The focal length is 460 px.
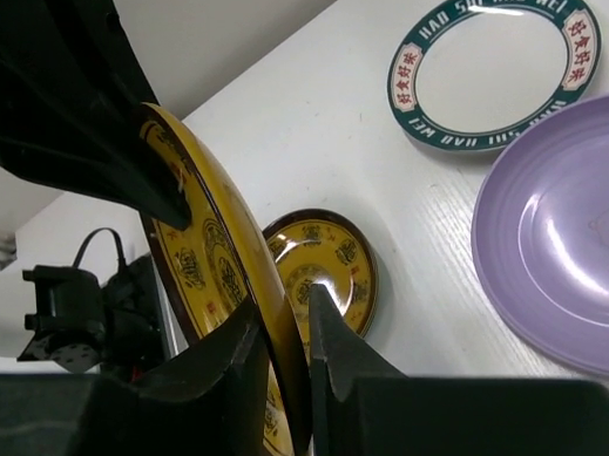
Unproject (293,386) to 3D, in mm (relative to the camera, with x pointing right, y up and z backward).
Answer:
(-3, -40, -115)

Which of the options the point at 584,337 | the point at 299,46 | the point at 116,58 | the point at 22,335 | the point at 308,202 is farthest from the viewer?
the point at 299,46

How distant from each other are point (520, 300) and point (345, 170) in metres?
0.212

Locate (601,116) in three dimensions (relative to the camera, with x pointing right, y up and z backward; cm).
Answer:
(22.3, 8.4, -34.2)

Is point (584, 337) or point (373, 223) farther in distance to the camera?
point (373, 223)

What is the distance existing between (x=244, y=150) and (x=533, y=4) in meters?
0.331

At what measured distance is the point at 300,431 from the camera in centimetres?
11.7

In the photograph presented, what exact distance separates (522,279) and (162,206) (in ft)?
0.894

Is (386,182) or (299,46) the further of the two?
(299,46)

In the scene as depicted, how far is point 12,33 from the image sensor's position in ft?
0.452

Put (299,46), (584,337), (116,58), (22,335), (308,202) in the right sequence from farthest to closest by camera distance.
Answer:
(299,46) → (308,202) → (22,335) → (584,337) → (116,58)

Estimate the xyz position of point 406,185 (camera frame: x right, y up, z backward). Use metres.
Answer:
(0.096, 0.039, -0.431)

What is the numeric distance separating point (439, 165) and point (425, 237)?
6.9 centimetres

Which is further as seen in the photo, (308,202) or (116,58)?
(308,202)

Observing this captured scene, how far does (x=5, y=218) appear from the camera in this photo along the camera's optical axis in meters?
0.706

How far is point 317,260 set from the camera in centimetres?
43.1

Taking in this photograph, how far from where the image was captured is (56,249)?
2.181ft

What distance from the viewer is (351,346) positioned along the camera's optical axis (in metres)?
0.091

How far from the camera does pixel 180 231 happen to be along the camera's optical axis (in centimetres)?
21.1

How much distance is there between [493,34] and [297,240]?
0.268m

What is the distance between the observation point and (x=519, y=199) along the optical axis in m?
0.362

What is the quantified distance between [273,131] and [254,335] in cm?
46.2

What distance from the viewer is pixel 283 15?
0.585m
